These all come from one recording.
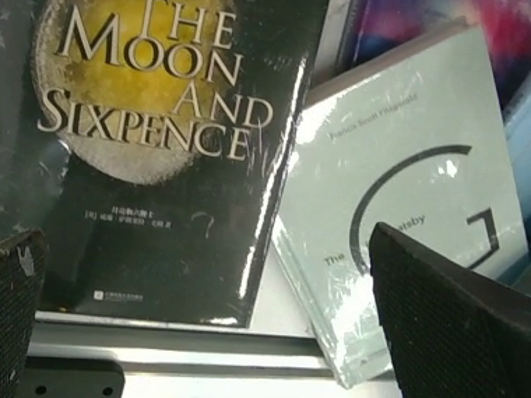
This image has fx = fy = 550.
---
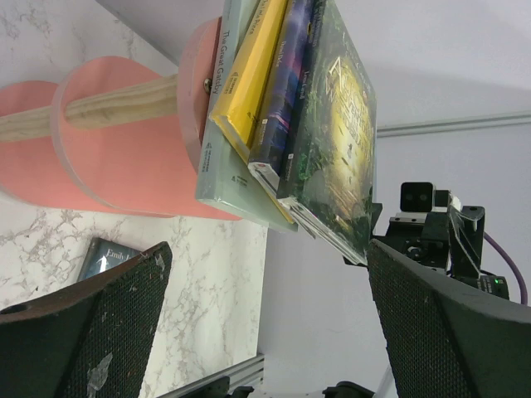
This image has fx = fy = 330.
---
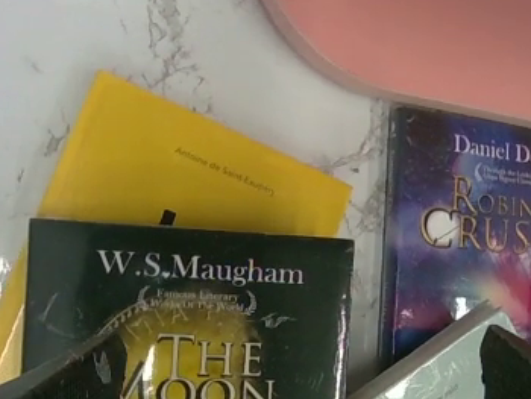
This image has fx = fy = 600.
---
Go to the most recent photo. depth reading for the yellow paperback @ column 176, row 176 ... 31.2cm.
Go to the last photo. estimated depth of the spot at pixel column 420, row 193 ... 34.8cm.
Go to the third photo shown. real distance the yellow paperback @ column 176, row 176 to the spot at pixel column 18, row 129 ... 8.0cm.
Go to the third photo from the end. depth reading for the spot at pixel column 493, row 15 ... 34.3cm.
